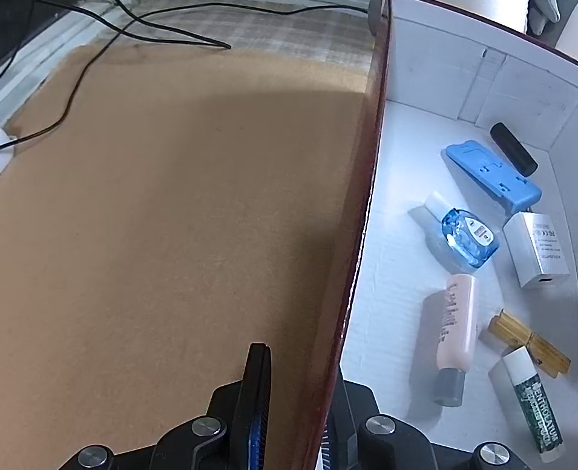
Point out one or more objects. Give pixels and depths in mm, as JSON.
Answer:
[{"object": "black stick", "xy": [514, 149], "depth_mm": 267}, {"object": "pink tube", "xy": [449, 335], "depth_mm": 174}, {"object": "blue case", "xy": [493, 172], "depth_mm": 242}, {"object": "white charger", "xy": [537, 250], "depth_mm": 198}, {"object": "red box", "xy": [480, 74], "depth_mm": 256}, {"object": "blue bottle", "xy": [465, 234], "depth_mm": 210}]

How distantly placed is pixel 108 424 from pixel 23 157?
235 millimetres

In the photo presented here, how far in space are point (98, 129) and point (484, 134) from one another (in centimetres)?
33.2

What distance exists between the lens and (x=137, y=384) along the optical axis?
0.167 metres

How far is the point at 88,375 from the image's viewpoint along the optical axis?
0.545 feet

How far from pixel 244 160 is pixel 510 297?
19.9cm

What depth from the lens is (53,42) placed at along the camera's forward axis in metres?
0.343

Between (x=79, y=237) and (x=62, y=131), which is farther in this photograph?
(x=62, y=131)

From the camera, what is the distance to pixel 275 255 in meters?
0.213

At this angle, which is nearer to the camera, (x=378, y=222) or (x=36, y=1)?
(x=378, y=222)

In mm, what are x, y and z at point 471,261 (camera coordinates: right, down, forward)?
(111, 15, 207)

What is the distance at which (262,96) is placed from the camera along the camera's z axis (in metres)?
0.297

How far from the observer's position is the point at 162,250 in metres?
0.211

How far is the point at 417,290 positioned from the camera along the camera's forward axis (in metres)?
0.204

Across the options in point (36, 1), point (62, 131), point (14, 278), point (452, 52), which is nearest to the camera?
point (14, 278)

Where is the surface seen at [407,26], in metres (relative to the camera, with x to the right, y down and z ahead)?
(0.089, -0.161, 0.242)

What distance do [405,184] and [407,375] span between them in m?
0.132

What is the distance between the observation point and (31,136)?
0.864ft
